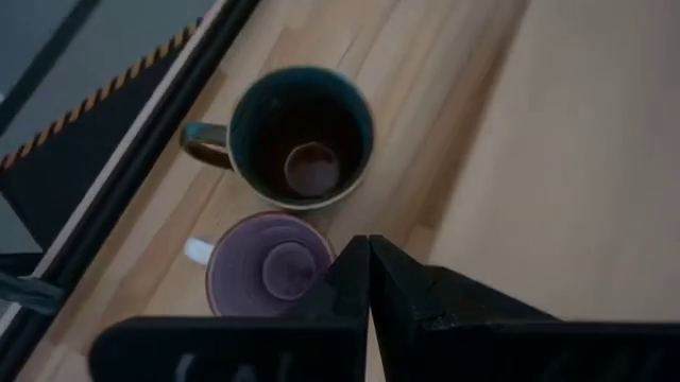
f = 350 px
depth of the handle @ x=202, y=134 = 24 centimeters
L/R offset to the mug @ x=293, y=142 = 6 centimeters to the left
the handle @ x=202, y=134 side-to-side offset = 11 centimeters to the left
